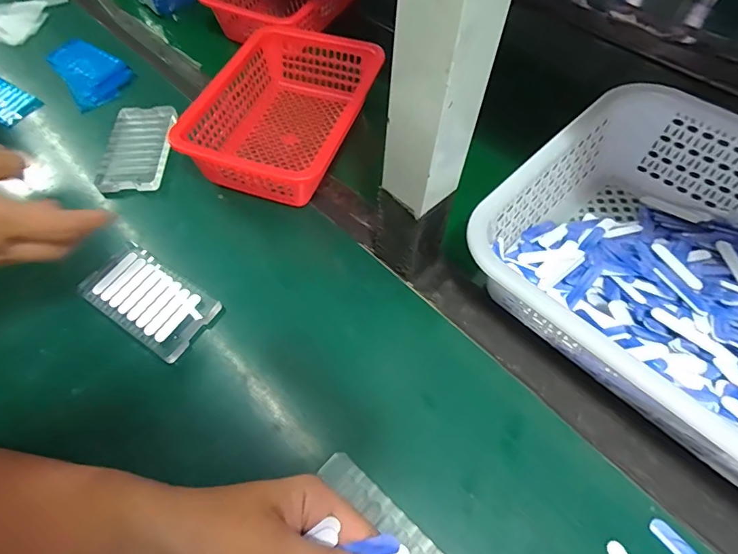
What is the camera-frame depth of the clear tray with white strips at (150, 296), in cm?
41.3
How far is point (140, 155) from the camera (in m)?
0.505
